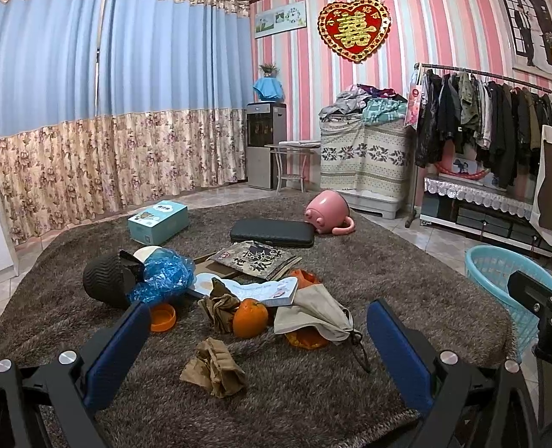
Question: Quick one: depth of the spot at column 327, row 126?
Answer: That's 7.3 feet.

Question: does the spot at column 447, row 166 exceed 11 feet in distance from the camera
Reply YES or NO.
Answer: NO

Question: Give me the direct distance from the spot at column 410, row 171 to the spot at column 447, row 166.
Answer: Roughly 1.3 feet in a straight line.

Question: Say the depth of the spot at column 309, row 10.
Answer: Estimated at 7.5 feet.

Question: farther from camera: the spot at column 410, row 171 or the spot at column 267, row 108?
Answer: The spot at column 267, row 108 lies farther out.

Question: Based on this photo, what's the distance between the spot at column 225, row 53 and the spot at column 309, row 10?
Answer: I get 3.7 feet.

